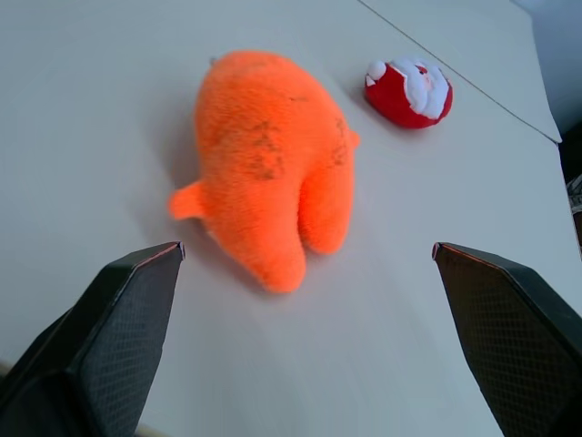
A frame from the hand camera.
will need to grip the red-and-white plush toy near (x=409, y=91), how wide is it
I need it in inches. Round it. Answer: 2 inches
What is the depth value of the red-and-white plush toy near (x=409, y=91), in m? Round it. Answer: 0.26 meters
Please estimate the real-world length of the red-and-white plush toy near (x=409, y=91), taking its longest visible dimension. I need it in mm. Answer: 69 millimeters
